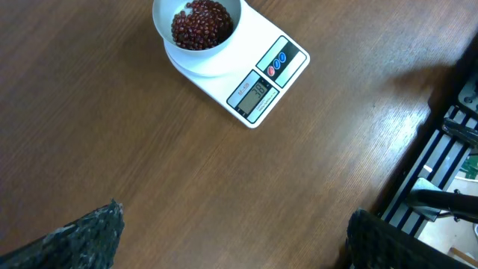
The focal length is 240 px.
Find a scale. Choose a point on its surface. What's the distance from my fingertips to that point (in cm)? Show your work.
Where the fingertips would meet: at (236, 220), depth ≈ 9.5 cm
Scale: at (246, 75), depth ≈ 37.7 cm
Forward = object depth - fingertip depth = 37.7 - 9.5 = 28.2 cm
Right of the fingertips ≈ 1.2 cm
Down from the fingertips ≈ -12.6 cm
Distance = sqrt(forward^2 + right^2 + down^2) = sqrt(28.2^2 + 1.2^2 + (-12.6)^2) = 30.9 cm
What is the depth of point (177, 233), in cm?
37.0
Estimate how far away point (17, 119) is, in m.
0.392
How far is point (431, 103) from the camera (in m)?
0.395
